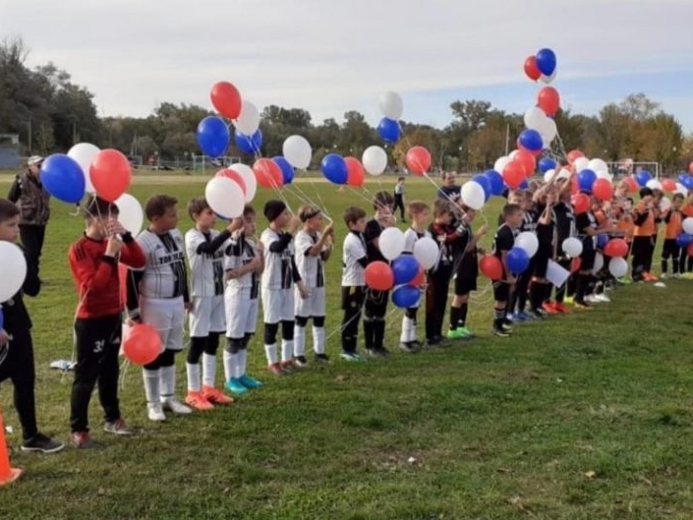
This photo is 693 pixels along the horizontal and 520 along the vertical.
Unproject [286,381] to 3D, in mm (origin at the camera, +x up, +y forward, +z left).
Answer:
(-1208, 7150, 594)

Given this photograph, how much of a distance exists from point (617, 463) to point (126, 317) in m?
3.88

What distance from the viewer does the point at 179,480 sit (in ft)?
15.7

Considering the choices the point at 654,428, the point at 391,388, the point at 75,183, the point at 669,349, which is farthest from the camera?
the point at 669,349

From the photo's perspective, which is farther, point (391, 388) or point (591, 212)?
point (591, 212)

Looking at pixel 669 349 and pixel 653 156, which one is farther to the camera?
pixel 653 156

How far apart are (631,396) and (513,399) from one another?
1115mm

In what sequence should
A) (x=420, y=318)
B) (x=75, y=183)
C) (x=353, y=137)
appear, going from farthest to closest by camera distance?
(x=353, y=137) > (x=420, y=318) > (x=75, y=183)

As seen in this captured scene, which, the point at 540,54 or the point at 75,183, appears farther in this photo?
the point at 540,54

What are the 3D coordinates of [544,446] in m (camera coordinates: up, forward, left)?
(-1.40, 5.39, -1.48)

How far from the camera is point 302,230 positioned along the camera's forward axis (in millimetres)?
7802

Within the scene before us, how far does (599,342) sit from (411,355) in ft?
8.20

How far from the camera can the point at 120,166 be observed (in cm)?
512

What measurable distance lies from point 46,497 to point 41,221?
7.21 m

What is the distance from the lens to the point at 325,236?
7.44 metres

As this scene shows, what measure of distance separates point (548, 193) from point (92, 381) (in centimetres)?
726

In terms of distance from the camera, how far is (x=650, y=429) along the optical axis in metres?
5.80

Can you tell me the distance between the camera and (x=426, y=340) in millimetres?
8989

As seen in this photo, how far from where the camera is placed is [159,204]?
5.86 meters

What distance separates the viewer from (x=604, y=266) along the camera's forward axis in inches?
480

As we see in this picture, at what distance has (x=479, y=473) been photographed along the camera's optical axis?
4.91 m

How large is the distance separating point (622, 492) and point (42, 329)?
714cm

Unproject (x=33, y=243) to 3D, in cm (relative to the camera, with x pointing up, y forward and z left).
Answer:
(25, 1098, 475)
